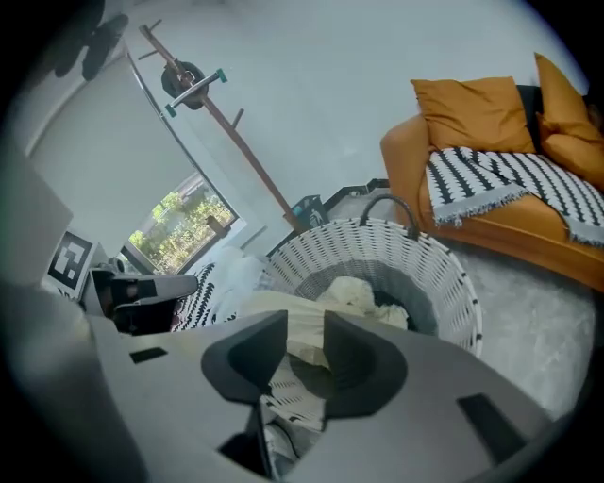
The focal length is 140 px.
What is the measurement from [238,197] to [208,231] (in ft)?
1.67

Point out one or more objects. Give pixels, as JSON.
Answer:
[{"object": "cream clothes", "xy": [357, 296]}]

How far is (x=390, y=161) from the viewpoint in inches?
14.64

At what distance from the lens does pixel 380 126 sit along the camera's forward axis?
76.4cm

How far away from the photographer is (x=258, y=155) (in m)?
0.88

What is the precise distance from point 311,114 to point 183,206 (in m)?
1.32

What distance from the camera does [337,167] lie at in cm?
125.1

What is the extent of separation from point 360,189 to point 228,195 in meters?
1.08

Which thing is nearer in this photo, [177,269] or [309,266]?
[309,266]

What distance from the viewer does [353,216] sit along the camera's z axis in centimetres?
108.1

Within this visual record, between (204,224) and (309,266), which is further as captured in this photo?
(204,224)

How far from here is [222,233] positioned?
106.7cm

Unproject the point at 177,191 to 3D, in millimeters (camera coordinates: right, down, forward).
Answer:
(-1027, -403, 891)

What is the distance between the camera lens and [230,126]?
41.4 centimetres

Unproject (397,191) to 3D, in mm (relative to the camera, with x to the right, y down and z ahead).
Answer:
(309, -170, 415)

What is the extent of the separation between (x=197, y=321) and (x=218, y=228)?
2.497ft

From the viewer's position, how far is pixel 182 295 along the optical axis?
131mm

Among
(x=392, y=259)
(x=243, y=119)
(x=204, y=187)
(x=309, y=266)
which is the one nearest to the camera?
(x=392, y=259)
